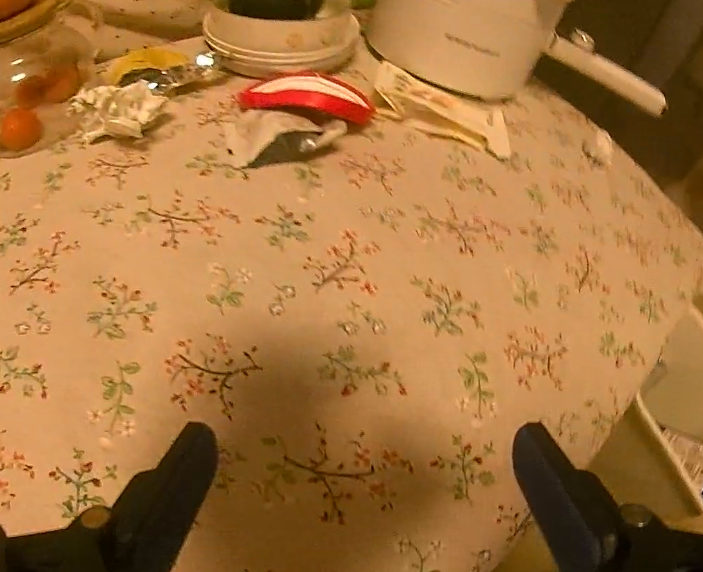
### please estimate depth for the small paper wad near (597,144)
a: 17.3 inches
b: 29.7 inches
a

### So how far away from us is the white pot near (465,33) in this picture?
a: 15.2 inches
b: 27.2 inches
a

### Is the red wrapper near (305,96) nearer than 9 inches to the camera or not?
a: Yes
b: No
b

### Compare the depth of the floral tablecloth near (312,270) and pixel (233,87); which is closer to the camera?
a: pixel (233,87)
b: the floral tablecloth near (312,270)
b

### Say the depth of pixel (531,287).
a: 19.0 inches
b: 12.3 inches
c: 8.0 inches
b

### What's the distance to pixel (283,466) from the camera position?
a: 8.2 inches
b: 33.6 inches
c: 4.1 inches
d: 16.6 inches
a

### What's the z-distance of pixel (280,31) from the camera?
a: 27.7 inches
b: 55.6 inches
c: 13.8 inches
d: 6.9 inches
c

